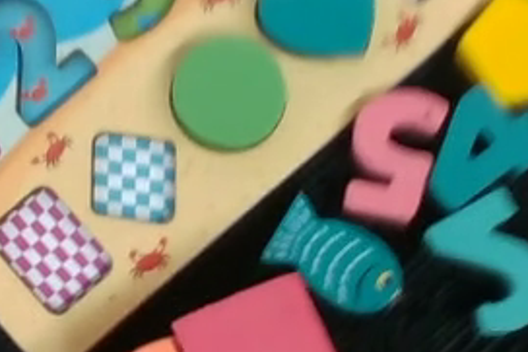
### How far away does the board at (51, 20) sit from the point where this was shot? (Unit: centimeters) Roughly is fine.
37 cm.

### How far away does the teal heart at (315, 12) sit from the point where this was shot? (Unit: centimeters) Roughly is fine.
35 cm.

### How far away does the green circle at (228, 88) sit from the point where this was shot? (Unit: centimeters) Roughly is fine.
36 cm.

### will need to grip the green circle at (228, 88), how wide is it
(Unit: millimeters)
Around 35 mm, I'd say.

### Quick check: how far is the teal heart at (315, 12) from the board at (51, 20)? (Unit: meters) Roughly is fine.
About 0.08 m.

